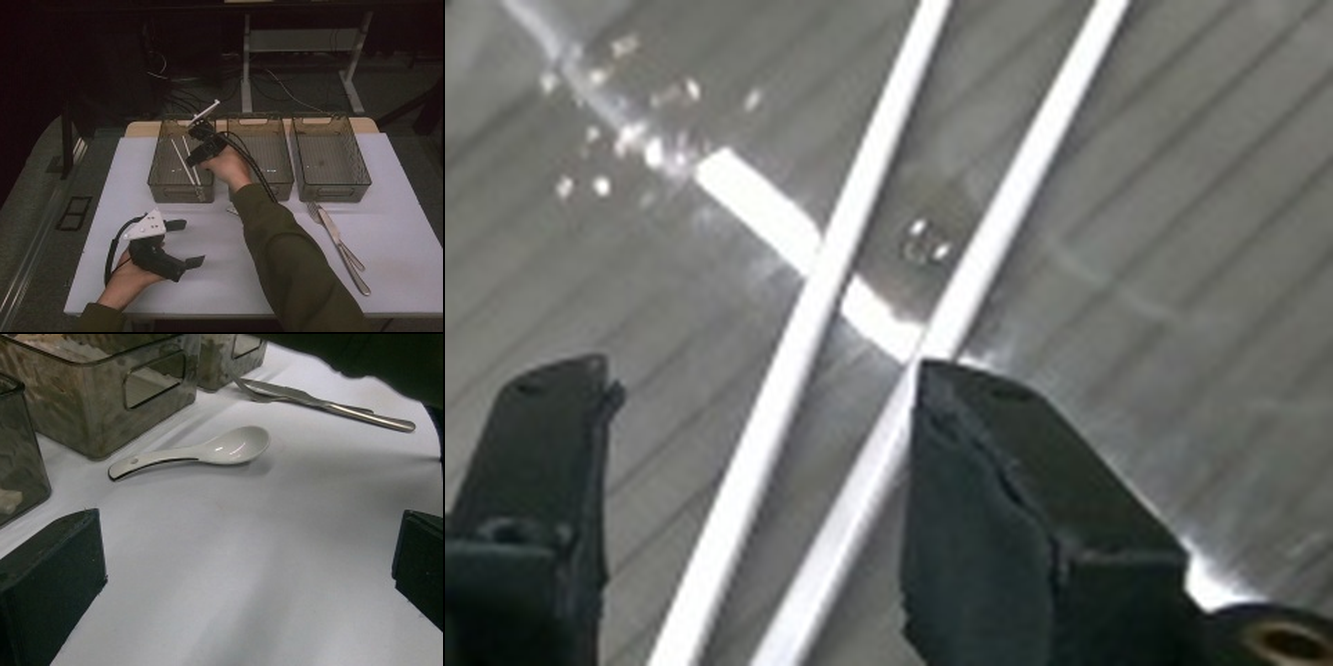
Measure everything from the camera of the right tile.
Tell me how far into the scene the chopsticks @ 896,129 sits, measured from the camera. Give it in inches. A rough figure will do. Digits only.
8
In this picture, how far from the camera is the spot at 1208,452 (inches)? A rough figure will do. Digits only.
8
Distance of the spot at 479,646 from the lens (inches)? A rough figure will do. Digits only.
3
